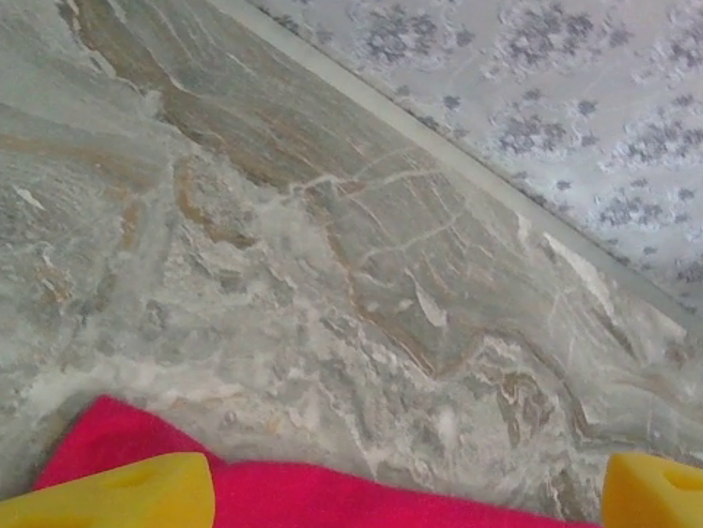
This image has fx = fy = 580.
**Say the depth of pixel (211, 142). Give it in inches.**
11.7 inches

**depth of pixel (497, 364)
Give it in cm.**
36.7 centimetres

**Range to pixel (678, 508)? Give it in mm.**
67 millimetres

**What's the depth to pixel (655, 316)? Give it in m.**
0.480 metres

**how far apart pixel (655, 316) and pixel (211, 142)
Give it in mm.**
398 millimetres

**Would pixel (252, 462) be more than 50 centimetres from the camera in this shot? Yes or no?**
No

